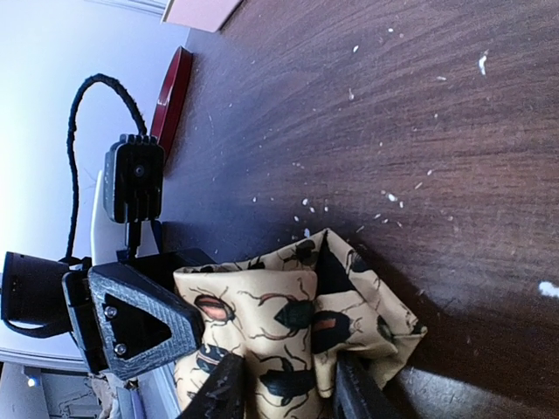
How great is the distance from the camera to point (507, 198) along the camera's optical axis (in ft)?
0.21

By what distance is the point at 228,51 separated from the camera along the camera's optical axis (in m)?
0.30

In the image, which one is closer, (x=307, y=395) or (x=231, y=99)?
(x=307, y=395)

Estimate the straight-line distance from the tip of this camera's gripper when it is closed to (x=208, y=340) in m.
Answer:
0.03

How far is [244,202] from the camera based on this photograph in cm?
20.2

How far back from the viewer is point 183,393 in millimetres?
101

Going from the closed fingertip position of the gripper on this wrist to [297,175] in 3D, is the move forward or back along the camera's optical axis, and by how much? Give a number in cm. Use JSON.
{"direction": "forward", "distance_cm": 6.0}

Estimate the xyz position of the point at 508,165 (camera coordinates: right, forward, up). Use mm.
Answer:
(61, 64, 12)

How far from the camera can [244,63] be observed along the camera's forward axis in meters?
0.25

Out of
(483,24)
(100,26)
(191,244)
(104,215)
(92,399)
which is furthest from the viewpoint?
(92,399)

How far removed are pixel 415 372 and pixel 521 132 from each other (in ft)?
0.26

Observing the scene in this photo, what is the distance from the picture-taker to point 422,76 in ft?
0.30

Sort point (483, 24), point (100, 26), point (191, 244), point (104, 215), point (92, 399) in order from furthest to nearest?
point (92, 399) > point (100, 26) > point (191, 244) > point (104, 215) > point (483, 24)

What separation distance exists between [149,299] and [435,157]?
4.89 inches

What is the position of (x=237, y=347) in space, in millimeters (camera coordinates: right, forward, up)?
(-15, 87, -45)

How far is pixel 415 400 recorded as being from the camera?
0.248ft

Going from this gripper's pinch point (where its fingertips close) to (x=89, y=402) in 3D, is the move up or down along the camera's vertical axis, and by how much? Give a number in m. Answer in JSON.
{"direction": "down", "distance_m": 0.806}

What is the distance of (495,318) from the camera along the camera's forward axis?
0.202 ft

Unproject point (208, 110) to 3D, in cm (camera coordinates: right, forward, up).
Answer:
(-8.8, 32.9, 11.4)

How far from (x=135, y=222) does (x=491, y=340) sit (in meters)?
0.18

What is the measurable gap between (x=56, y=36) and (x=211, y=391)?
0.92 m

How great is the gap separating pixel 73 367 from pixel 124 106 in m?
0.75

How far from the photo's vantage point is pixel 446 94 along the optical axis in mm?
83

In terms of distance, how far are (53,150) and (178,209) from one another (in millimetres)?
495

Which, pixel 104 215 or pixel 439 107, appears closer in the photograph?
pixel 439 107

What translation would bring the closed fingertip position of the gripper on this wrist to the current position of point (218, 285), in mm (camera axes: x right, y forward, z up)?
(-23, 4, 29)

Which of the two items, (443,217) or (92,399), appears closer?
(443,217)
